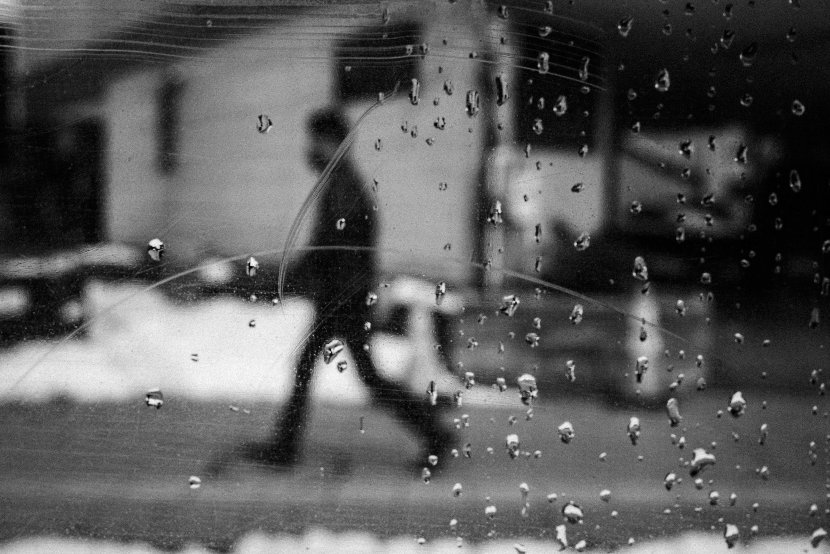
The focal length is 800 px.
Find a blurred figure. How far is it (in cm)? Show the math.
Position in the image: (343, 300)
Edges: (296, 462), (331, 108)
Size in pixels = √((331 − 296)² + (462 − 108)²) = 356 px
Actual size ≈ 168.0 cm
Depth = focal length × actual size ÷ size in pixels = 800 × 168.0 ÷ 356 = 377.5 cm
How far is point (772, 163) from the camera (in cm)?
389.2
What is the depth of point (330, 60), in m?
3.782
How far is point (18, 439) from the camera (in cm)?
374.9
